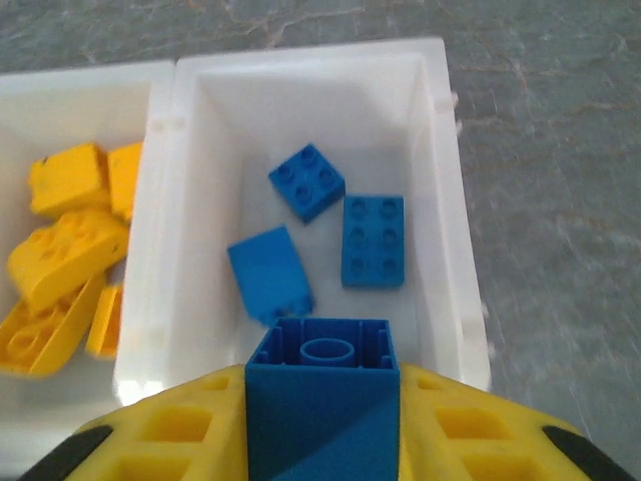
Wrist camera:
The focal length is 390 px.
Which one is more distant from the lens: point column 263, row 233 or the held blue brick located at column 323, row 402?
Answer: Point column 263, row 233
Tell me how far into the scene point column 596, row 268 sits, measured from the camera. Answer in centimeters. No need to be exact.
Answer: About 21 cm
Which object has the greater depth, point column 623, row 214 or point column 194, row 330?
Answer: Point column 623, row 214
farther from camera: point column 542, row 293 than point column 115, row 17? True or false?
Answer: False
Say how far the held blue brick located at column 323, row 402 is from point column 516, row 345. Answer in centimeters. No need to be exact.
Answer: About 16 cm
